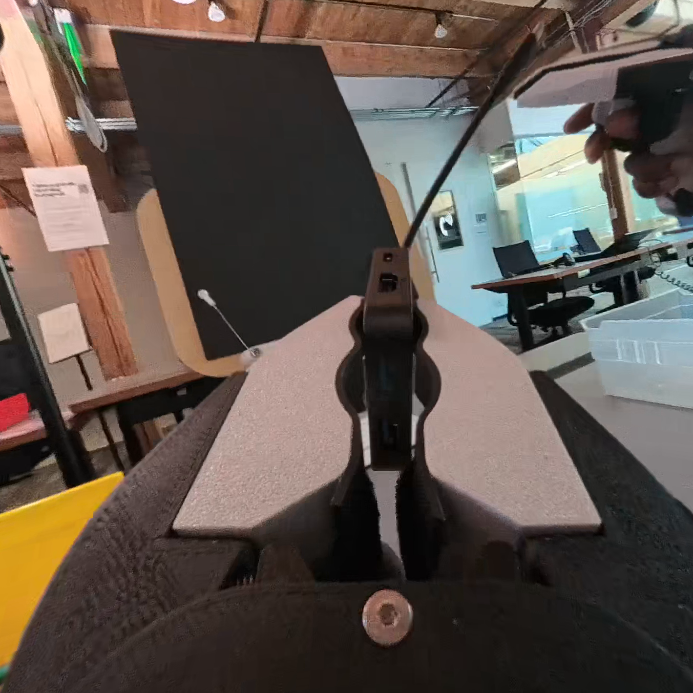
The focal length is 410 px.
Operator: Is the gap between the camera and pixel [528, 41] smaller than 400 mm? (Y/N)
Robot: Y.
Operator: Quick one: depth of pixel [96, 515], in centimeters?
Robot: 7.1 cm.
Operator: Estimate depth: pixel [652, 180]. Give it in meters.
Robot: 0.249 m.
